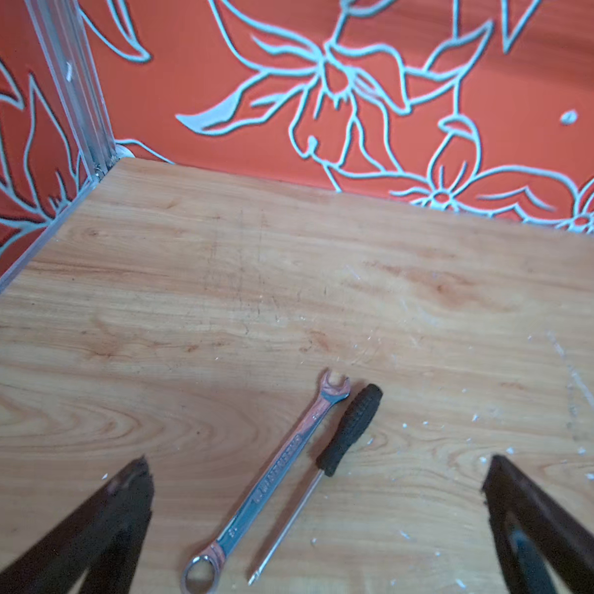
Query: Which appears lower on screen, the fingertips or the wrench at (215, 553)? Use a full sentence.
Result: In the shot, the wrench at (215, 553) appears lower than the fingertips.
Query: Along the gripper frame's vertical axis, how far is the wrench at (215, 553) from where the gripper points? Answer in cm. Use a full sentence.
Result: In the gripper's frame, the wrench at (215, 553) sits relative to its pointing line, up or down, at 13.5 centimeters down.
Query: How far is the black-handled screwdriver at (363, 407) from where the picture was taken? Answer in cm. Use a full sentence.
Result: Along the camera's viewing axis, the black-handled screwdriver at (363, 407) is 26.0 centimeters out.
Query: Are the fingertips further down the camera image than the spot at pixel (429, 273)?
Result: Yes.
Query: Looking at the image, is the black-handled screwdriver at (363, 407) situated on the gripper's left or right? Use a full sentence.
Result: Relative to the gripper, the black-handled screwdriver at (363, 407) is on the right.
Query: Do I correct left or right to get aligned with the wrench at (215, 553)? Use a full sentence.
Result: Relative to the end effector, the wrench at (215, 553) falls on the left.
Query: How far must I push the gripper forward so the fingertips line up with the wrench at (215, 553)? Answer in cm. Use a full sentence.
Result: Ignoring sideways offset, the wrench at (215, 553) is ahead of the fingertips along the gripper's pointing direction by 5.0 centimeters.
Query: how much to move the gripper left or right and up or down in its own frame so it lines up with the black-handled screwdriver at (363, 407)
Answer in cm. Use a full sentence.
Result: Aligning the claw with the black-handled screwdriver at (363, 407) in the gripper's frame takes 4.1 centimeters right and 10.8 centimeters down.
